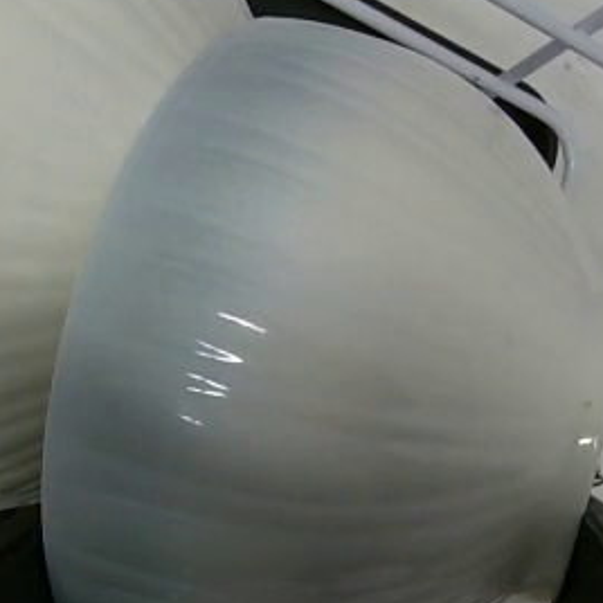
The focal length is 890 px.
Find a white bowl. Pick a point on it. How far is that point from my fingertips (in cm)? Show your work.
Where the fingertips would meet: pixel (325, 503), depth ≈ 14.9 cm
White bowl: pixel (343, 352), depth ≈ 10.3 cm
Forward = object depth - fingertip depth = 10.3 - 14.9 = -4.6 cm
Right of the fingertips ≈ 0.4 cm
Down from the fingertips ≈ -2.3 cm
Total distance = √(forward² + right² + down²) = √((-4.6)² + 0.4² + (-2.3)²) = 5.2 cm
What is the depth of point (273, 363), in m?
0.100
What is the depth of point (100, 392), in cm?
10.2
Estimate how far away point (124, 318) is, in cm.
10.1
